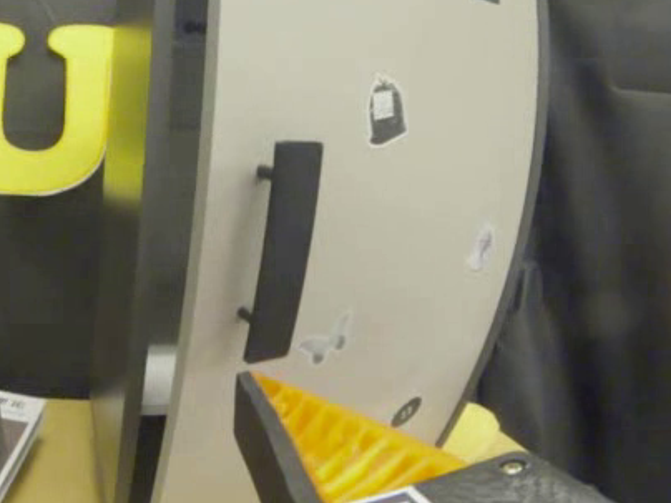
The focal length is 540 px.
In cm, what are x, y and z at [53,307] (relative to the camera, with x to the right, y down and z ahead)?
(-37.3, 10.2, 65.4)

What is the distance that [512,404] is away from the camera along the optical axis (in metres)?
0.999

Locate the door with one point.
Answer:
(367, 158)

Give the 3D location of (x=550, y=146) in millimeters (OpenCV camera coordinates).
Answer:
(419, -183, 935)

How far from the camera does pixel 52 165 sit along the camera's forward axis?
1.914 feet

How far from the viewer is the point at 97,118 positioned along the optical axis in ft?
1.961

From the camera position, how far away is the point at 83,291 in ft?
2.202

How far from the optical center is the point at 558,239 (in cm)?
93.9

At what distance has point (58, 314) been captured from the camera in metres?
0.662

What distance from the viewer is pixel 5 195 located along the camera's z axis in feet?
1.926

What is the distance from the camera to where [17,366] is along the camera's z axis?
651 mm

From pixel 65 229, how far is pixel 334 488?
2.084ft

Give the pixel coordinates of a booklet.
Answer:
(9, 424)

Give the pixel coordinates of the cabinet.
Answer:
(143,158)
